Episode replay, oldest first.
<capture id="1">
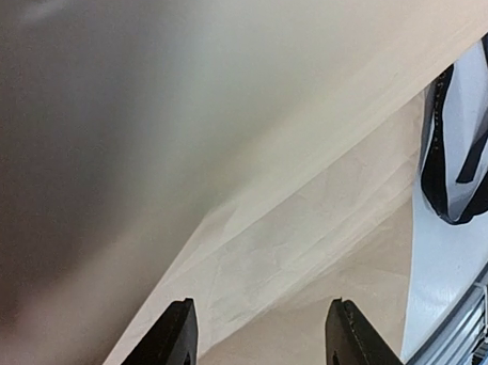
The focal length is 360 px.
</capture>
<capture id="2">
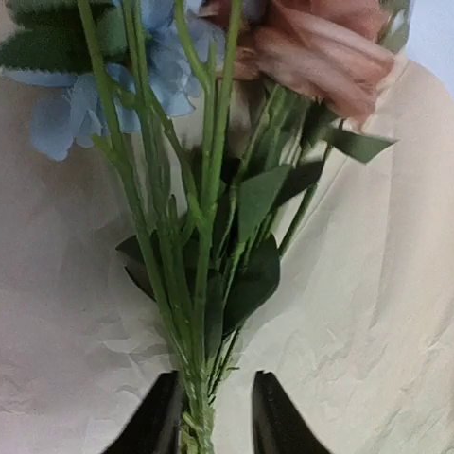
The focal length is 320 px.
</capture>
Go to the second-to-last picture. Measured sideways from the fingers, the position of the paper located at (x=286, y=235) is 1.1 cm right.
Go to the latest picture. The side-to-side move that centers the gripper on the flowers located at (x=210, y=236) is 0.3 cm left.
